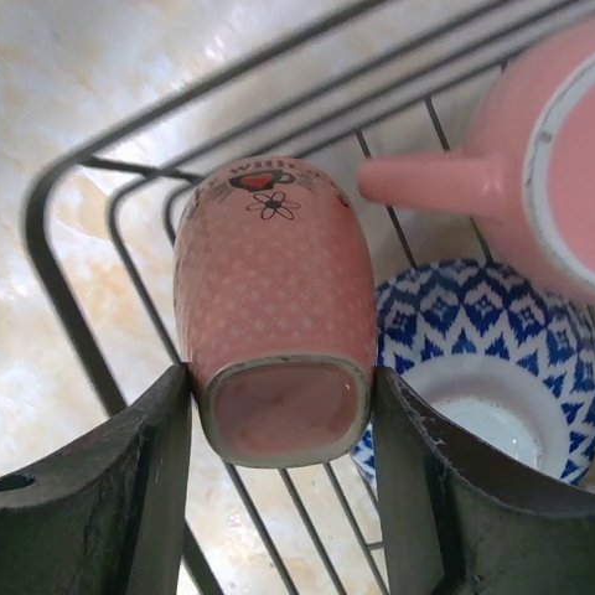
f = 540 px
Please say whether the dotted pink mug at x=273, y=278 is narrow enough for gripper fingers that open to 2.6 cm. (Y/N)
N
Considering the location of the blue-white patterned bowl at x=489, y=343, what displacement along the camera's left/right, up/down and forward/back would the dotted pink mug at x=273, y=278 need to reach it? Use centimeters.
right: 7.3 cm; down: 2.1 cm; forward: 5.0 cm
